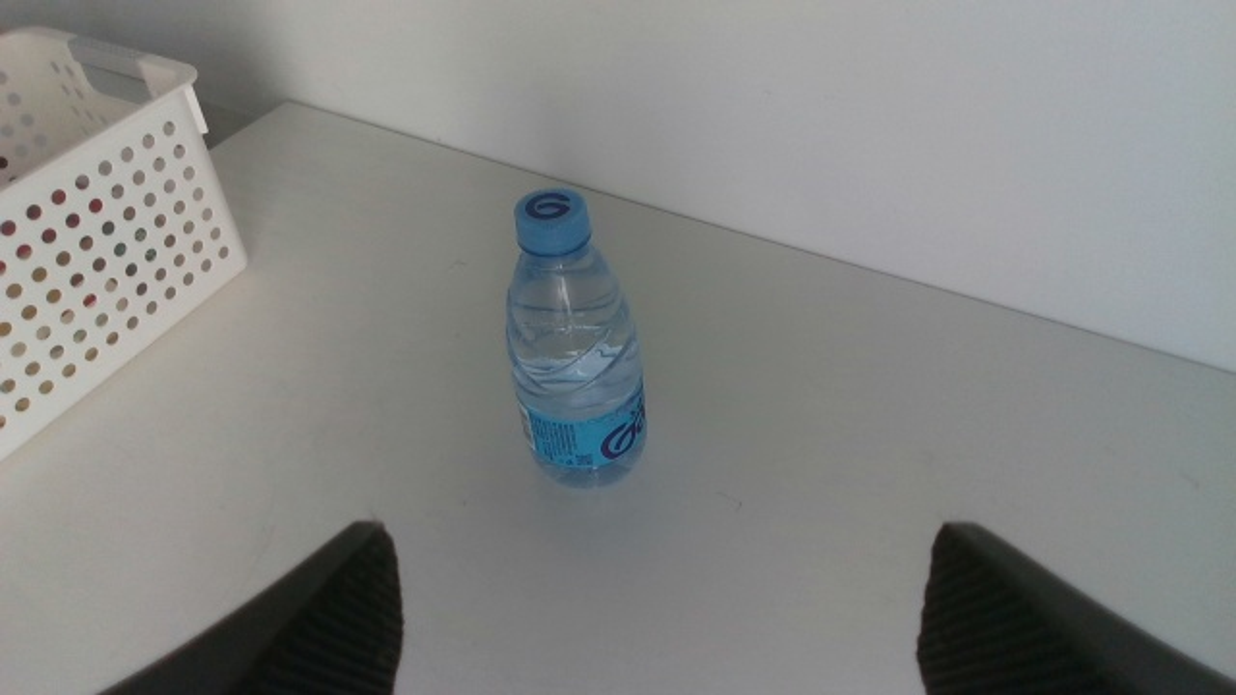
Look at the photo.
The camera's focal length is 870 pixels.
### Looking at the bottle and the blue ribbed cap at 551,211, which would measure shorter in length if you took a ruler to it?
The blue ribbed cap

### How do I get the blue ribbed cap at 551,211 to the location of the bottle at 572,340? Answer in camera directions: left/right, up/down, forward/back. No need to be exact.
Right 1 centimeter, down 5 centimeters, forward 3 centimeters

